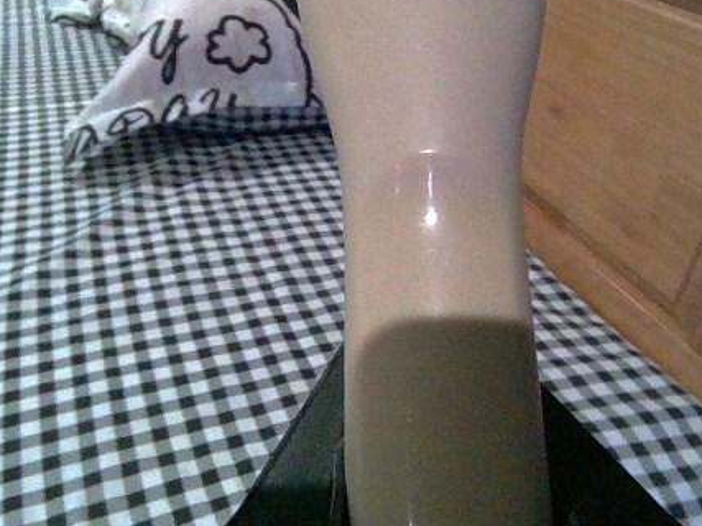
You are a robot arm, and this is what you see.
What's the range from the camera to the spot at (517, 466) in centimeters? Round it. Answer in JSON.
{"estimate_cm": 7}

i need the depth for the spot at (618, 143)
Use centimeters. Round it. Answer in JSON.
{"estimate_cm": 51}

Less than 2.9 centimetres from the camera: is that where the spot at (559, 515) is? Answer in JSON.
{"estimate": false}

